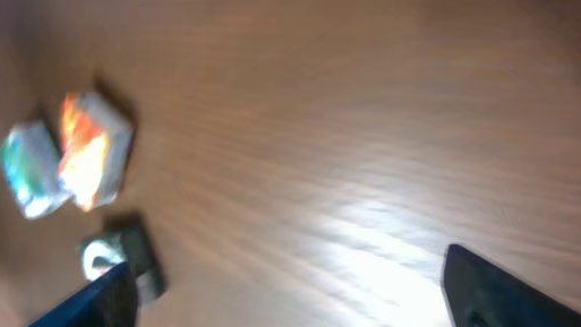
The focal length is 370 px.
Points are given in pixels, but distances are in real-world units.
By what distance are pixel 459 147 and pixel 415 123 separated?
2.2 centimetres

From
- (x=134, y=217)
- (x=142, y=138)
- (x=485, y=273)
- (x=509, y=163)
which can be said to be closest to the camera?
(x=485, y=273)

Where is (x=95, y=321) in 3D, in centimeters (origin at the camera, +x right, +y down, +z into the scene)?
(-3.7, 3.0, 6.9)

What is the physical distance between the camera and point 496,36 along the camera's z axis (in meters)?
0.15

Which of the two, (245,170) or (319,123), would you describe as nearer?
(319,123)

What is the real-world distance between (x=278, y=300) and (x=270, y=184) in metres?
0.08

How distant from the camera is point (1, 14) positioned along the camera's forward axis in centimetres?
32.4

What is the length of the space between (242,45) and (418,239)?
139 mm

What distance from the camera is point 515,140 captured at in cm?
15.3

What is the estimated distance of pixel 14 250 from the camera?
45.1cm

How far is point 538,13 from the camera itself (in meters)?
0.14

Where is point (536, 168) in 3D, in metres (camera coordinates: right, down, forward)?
(0.100, 0.002, 0.152)

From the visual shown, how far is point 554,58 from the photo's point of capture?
0.14m

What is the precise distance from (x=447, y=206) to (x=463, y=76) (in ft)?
0.20

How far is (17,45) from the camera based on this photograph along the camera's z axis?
32.4cm

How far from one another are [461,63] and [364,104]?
46mm

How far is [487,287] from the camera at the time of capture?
7.2cm

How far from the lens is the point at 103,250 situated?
11.40 inches

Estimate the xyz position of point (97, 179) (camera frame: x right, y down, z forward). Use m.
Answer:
(-0.143, 0.012, 0.268)

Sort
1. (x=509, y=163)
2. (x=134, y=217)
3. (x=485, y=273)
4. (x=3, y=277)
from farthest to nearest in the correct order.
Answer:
(x=3, y=277), (x=134, y=217), (x=509, y=163), (x=485, y=273)

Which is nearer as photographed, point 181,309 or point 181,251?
point 181,251

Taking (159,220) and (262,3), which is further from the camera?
(159,220)

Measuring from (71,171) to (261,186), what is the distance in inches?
5.97
